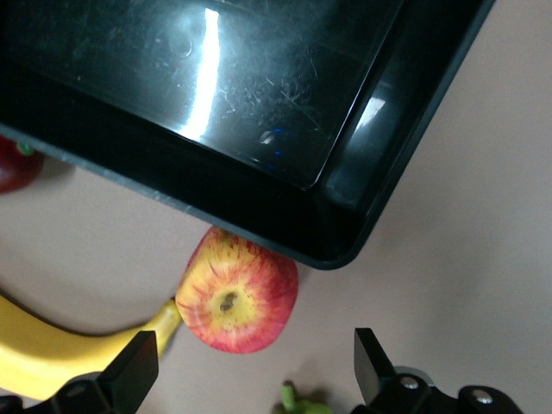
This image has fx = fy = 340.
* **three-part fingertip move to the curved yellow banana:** 14.8 centimetres left; 4.1 centimetres down; 5.6 centimetres forward
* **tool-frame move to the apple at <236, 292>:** 1.2 centimetres left; 1.9 centimetres up; 1.1 centimetres forward
